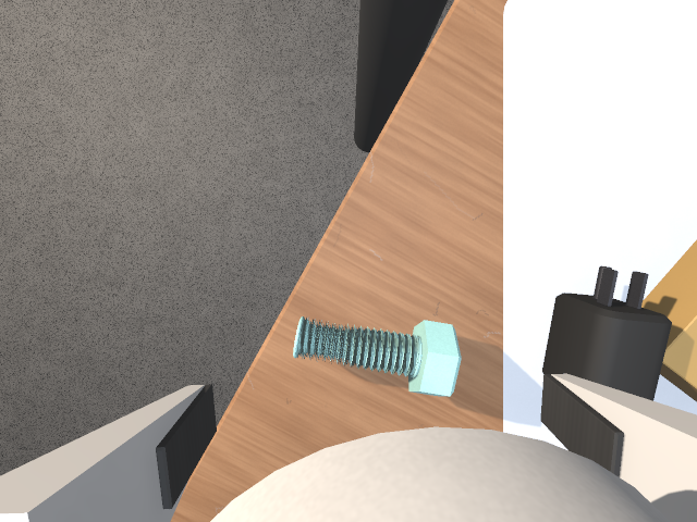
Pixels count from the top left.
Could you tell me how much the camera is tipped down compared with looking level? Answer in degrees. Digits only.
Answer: 82
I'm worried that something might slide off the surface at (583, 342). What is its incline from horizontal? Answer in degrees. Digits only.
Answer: 89
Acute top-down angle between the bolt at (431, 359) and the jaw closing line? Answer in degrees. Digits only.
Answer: 11
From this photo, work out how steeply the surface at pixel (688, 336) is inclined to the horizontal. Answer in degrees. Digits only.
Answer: 1
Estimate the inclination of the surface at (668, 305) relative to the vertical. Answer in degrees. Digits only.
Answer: 0
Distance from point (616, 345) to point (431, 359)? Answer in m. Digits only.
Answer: 0.07
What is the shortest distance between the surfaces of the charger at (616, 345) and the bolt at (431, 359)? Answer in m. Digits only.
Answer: 0.05
